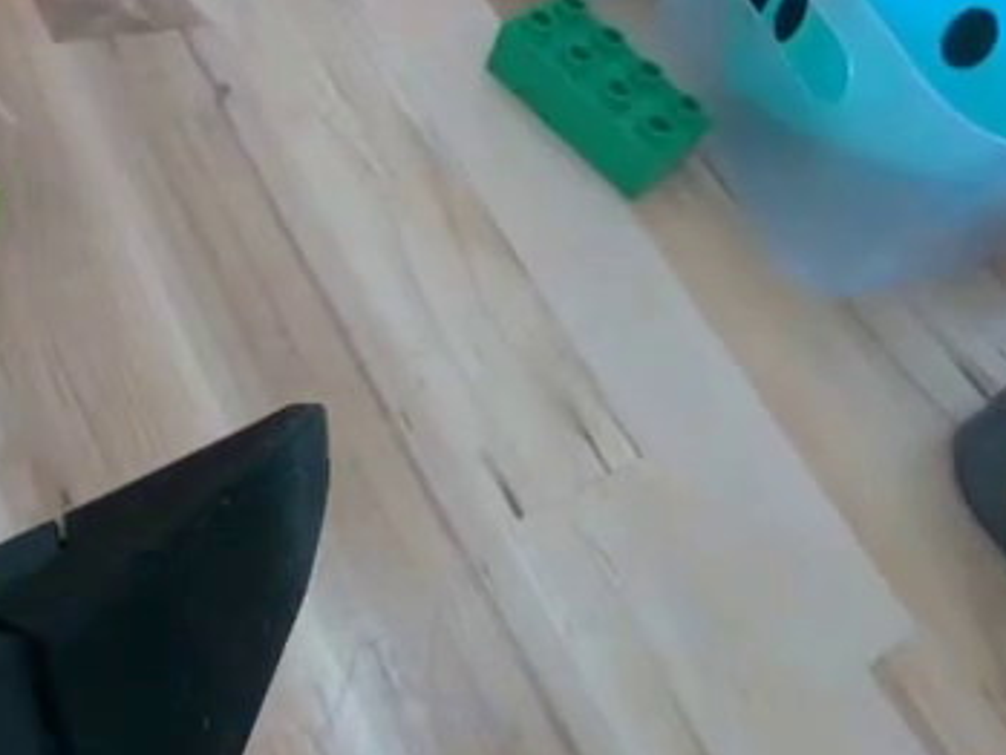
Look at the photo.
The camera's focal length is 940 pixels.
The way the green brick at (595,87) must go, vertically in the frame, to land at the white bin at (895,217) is down.
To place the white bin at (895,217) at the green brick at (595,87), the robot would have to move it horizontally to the left in the image.
